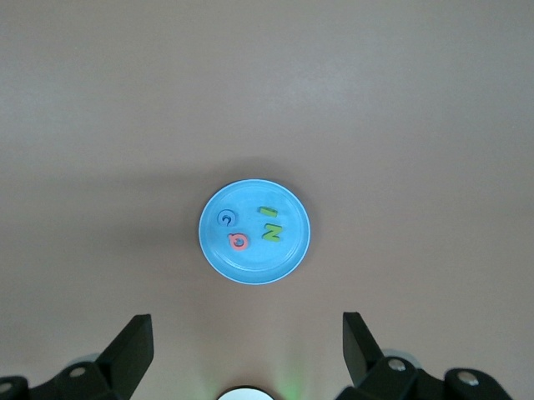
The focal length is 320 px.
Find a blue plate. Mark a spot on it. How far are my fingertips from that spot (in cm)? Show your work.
Where the fingertips would meet: pixel (247, 318), depth ≈ 16.4 cm
Blue plate: pixel (254, 222), depth ≈ 59.0 cm
Ahead = object depth − fingertip depth = 59.0 − 16.4 = 42.6 cm
Right of the fingertips ≈ -1.4 cm
Down from the fingertips ≈ -2.1 cm
Total distance = √(ahead² + right² + down²) = √(42.6² + (-1.4)² + (-2.1)²) = 42.7 cm
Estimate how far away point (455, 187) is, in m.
0.58
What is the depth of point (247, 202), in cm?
58.1
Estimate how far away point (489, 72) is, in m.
0.54
